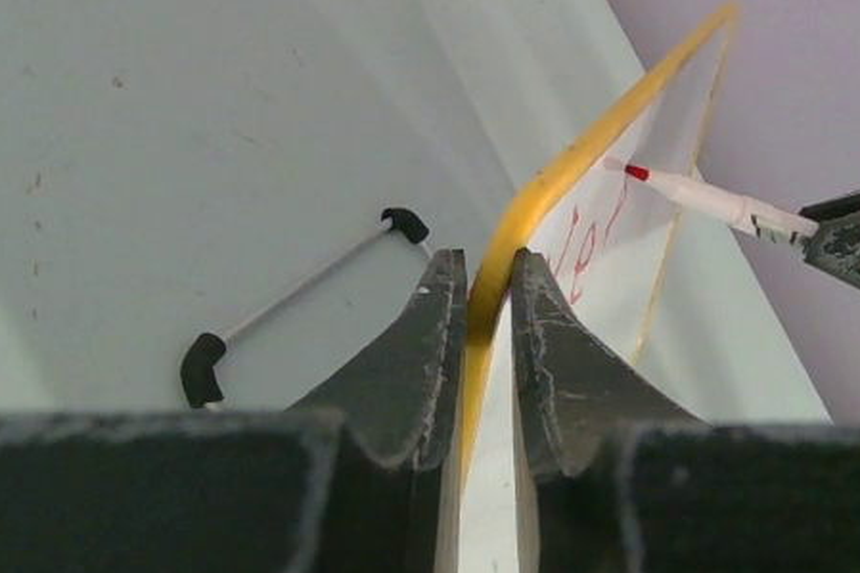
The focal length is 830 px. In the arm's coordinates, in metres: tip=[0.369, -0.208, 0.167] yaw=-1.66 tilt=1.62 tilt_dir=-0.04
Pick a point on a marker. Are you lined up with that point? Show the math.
Marker: at (744, 213)
Going straight down, the gripper lands at: (59, 519)
Gap right in the picture ≈ 0.092 m
Gap up in the picture ≈ 0.064 m
Picture right, in the arm's axes = (cos(yaw), sin(yaw)) = (cos(-1.66), sin(-1.66)) = (-0.089, -0.996)
Picture up, in the arm's axes = (-sin(yaw), cos(yaw)) = (0.996, -0.089)
Move = gap right × picture right + gap up × picture up = 0.092 × (-0.089, -0.996) + 0.064 × (0.996, -0.089) = (0.056, -0.097) m
Target = tip + move = (0.369, -0.208) + (0.056, -0.097) = (0.425, -0.305) m
Length of the move = √(0.056² + (-0.097)²) = 0.112 m
Lined up (within 0.02 m)? 0.112 ≥ 0.02, so no
